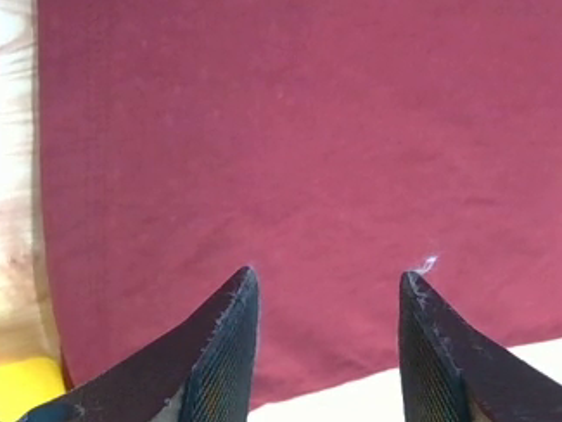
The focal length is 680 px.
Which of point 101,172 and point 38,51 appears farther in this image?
point 101,172

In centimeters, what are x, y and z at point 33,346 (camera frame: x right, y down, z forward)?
(-10.4, 5.7, 29.4)

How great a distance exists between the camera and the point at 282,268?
323 millimetres

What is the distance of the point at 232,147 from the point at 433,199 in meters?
0.11

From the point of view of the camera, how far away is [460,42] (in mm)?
299

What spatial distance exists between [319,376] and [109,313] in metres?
0.12

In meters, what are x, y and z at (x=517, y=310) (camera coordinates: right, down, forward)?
(0.145, 0.061, 0.403)

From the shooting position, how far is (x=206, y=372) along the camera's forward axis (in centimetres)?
9.0

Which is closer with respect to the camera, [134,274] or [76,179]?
[76,179]

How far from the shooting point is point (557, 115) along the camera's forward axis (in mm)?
340

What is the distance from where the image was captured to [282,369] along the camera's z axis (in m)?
0.35

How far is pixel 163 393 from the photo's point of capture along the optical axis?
8.2 centimetres

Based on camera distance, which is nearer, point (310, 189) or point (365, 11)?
point (365, 11)

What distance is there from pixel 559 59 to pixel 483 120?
0.05m

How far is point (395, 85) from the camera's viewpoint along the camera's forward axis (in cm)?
29.7

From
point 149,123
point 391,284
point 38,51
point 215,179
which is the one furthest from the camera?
point 391,284

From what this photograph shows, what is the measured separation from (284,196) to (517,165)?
13.1cm

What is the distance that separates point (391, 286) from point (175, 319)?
11.4cm

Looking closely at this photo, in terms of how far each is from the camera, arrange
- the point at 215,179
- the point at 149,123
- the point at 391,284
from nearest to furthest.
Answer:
the point at 149,123, the point at 215,179, the point at 391,284

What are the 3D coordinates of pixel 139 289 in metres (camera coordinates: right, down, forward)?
(-0.061, 0.034, 0.300)

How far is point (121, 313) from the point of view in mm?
302

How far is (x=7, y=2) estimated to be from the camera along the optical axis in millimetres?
229

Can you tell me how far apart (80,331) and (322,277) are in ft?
0.37
